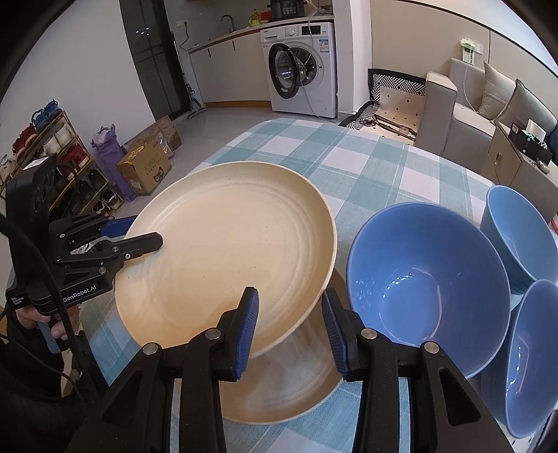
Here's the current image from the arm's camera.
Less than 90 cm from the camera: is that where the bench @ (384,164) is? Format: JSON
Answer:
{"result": true}
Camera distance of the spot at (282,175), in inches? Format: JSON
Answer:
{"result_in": 7.5}
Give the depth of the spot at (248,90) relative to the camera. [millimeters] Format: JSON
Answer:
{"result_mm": 1759}
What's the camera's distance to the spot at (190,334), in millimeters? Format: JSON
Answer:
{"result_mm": 137}
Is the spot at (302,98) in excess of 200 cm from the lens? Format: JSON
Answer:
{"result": false}
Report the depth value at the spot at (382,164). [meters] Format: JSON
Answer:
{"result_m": 0.360}
